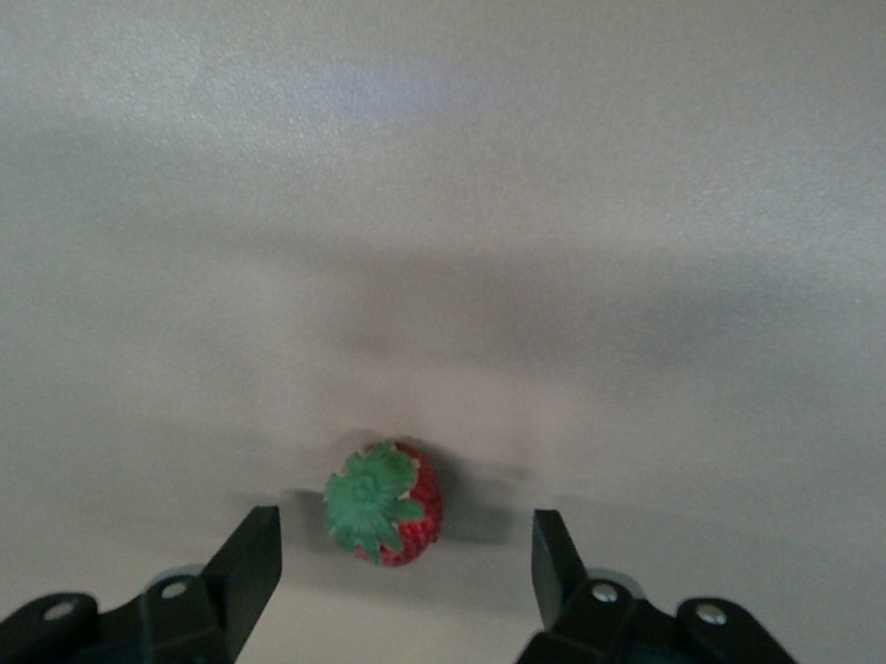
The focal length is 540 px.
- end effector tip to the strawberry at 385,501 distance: 3 cm
